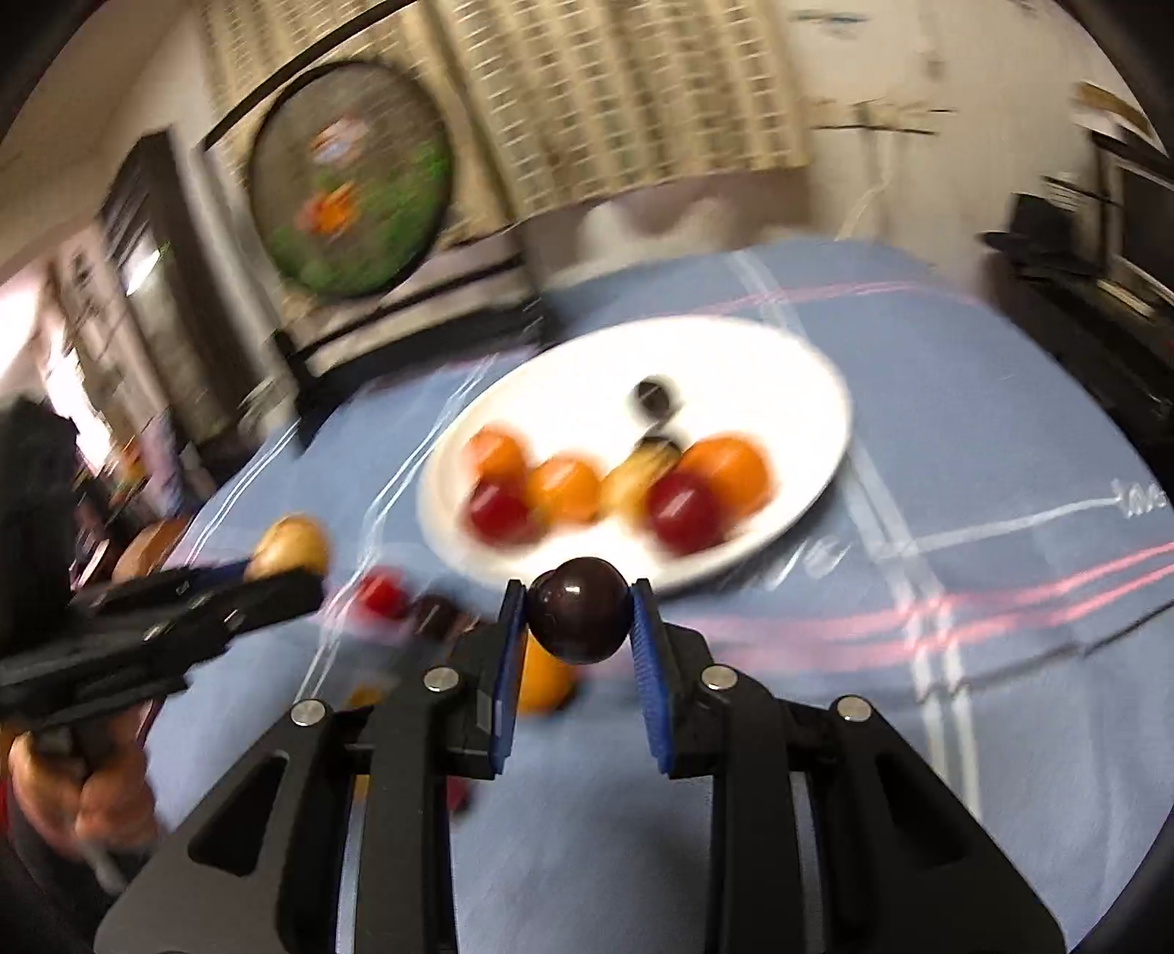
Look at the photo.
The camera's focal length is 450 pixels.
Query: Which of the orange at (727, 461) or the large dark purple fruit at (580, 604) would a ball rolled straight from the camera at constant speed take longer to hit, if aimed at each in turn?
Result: the orange
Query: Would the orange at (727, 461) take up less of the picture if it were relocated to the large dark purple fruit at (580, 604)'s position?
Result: no
